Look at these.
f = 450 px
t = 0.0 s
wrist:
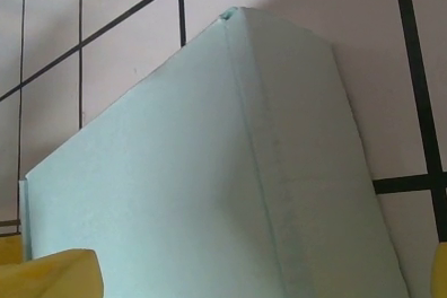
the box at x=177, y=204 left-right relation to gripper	left
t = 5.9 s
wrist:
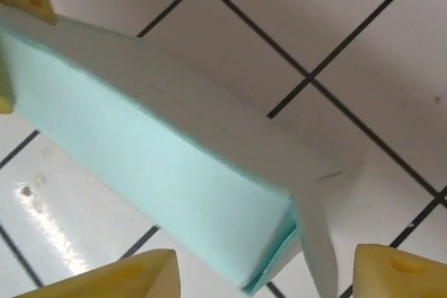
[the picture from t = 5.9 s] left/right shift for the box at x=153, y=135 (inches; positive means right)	-1.4
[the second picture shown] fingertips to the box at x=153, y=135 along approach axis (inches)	2.4
